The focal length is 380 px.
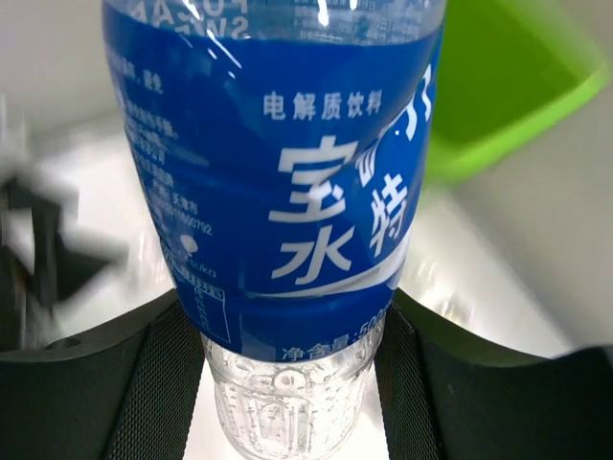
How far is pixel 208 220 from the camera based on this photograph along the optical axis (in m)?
0.072

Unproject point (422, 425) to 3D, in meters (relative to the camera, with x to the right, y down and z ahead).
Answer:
(0.024, 0.039, 0.077)

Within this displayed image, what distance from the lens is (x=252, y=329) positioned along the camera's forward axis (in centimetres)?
8.7

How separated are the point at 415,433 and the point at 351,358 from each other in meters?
0.025

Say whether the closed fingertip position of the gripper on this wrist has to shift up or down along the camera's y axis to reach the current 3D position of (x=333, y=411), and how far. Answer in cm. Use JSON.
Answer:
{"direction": "down", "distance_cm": 3.9}

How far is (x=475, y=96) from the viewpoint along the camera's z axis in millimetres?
516

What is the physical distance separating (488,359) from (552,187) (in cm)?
70.8

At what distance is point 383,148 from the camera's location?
0.239ft

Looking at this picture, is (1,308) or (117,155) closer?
(1,308)

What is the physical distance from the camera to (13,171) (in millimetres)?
235

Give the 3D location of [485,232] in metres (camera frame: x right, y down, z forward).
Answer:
(0.380, -0.007, 0.796)

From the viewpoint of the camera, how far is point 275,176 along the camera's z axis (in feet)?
0.216

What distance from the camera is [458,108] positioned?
544 millimetres

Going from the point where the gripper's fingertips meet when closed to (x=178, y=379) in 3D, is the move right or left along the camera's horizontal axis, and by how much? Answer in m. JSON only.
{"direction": "left", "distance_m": 0.030}

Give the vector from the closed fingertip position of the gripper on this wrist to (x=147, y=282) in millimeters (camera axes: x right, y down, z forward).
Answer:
(-217, 49, 375)

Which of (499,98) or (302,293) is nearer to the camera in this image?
(302,293)

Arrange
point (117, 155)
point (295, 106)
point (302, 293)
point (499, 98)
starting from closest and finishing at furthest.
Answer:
point (295, 106) → point (302, 293) → point (499, 98) → point (117, 155)

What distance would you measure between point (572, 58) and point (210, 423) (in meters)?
0.635

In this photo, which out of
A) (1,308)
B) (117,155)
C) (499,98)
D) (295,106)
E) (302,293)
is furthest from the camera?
(117,155)

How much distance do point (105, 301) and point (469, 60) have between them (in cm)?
61.3

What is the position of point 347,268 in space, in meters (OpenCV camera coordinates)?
(0.009, 0.007, 0.082)

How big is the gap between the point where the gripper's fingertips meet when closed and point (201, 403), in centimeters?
44.7

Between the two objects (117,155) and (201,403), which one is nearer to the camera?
(201,403)

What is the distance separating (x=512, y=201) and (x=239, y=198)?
77.2 centimetres

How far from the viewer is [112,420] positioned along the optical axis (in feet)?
0.234

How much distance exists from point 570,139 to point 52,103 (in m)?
0.819

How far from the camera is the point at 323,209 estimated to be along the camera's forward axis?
7.2cm
